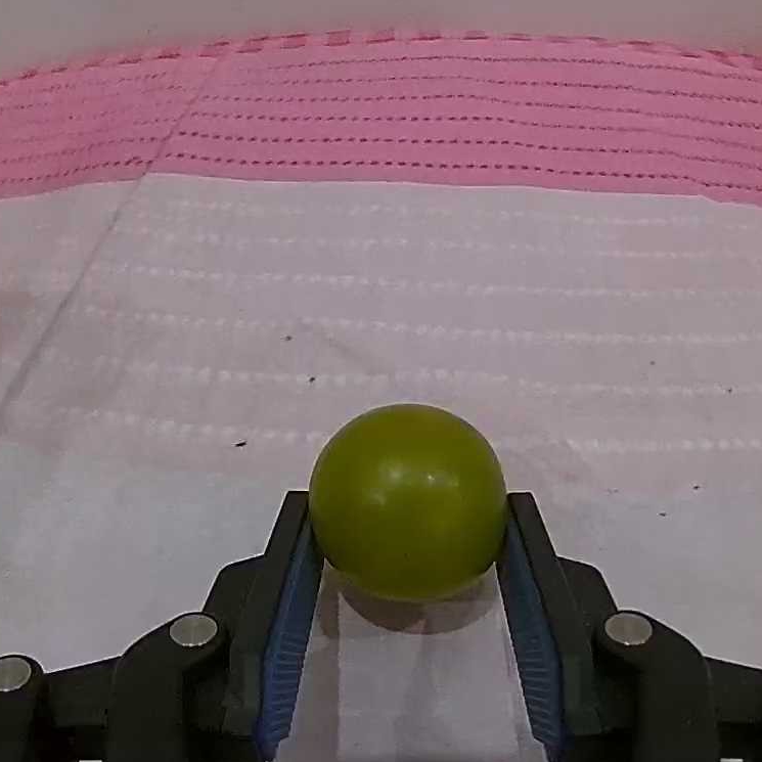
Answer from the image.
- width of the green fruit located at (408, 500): 3.4 centimeters
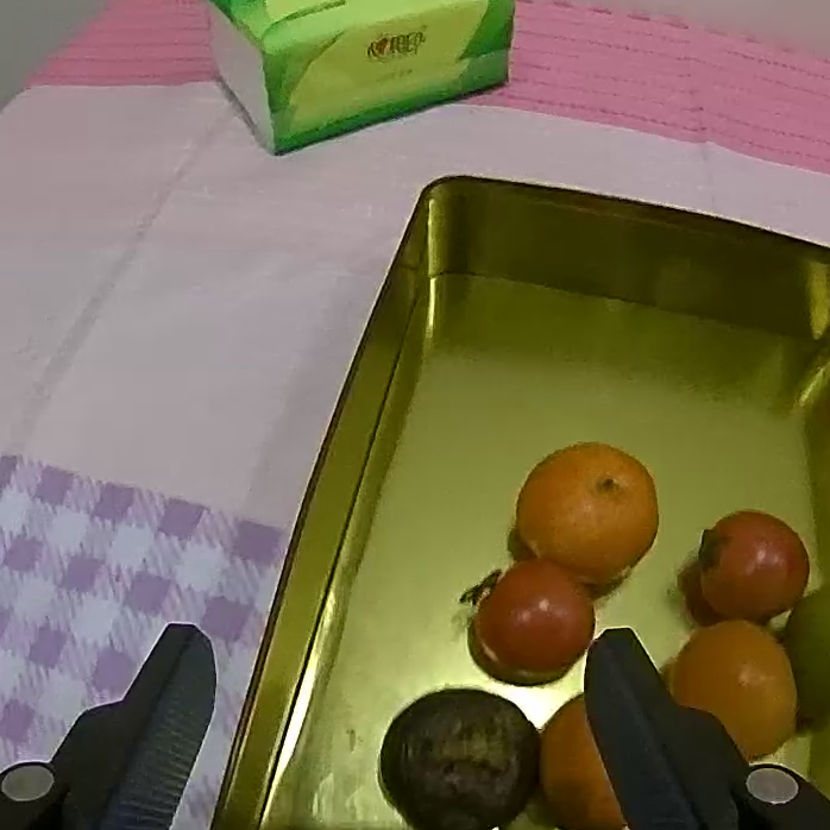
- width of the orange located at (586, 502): 3.9 centimeters
